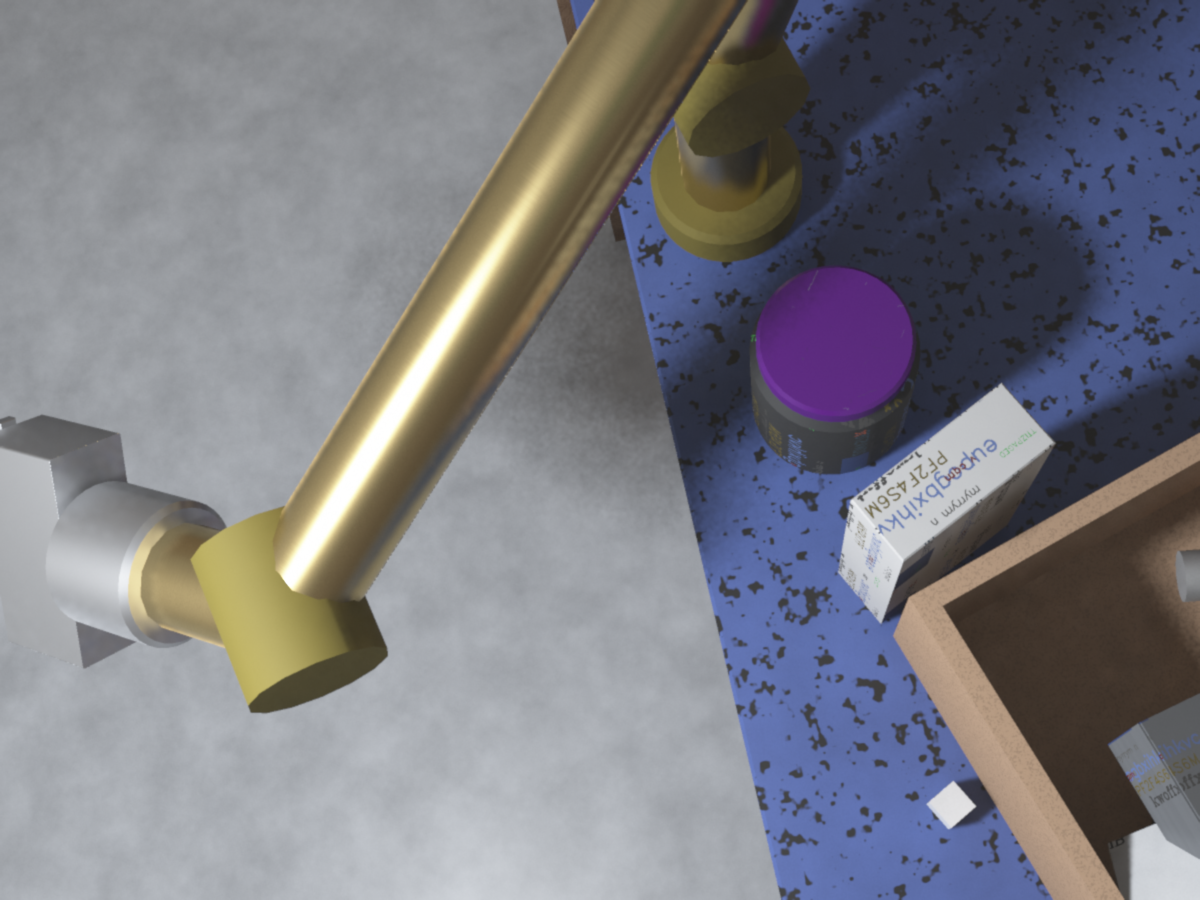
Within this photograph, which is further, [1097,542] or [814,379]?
[1097,542]

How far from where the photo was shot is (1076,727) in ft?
2.97

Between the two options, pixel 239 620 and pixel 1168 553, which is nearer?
pixel 239 620

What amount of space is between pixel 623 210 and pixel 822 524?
22.5 centimetres

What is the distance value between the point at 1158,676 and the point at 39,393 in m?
1.31

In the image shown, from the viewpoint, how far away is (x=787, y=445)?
92.2 centimetres

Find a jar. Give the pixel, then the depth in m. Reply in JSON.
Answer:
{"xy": [833, 369], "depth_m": 0.857}

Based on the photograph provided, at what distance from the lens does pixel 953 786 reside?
35.07 inches

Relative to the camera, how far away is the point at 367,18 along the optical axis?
191.3cm

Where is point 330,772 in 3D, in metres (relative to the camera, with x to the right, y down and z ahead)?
(-0.270, 0.323, 1.693)

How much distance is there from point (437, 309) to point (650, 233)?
0.33m

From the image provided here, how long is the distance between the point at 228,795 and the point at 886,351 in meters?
1.06

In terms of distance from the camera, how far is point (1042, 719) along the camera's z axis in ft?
2.98

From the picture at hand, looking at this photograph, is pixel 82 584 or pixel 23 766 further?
pixel 23 766

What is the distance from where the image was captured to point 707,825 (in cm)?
164.2

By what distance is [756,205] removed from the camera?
3.179 feet

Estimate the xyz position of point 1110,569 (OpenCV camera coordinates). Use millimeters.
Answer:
(280, 65, 926)

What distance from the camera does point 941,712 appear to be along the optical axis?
912 millimetres
